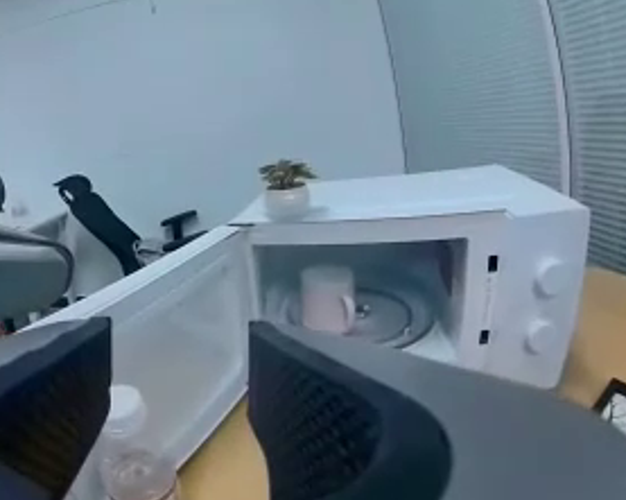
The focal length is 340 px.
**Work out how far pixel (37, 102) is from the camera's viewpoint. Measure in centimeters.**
approx. 155.1 centimeters

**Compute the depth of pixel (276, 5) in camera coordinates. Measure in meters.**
approx. 1.757 meters

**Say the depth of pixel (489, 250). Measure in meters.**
approx. 0.444 meters

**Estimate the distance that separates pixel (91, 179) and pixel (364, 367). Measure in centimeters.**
approx. 224.7 centimeters

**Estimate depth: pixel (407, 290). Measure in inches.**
approx. 27.7 inches

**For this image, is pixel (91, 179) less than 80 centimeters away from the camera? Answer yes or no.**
no

